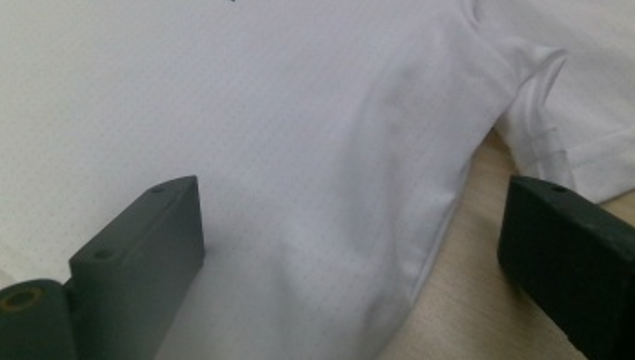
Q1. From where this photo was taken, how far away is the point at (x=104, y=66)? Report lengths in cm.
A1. 13.7 cm

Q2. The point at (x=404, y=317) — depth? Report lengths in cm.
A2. 9.6 cm

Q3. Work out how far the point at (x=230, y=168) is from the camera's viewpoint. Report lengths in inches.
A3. 4.6 in

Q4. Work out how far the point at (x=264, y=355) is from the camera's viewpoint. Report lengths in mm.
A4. 92 mm

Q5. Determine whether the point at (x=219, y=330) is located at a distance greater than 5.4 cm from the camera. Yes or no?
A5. yes

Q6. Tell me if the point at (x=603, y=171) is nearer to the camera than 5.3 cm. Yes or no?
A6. no

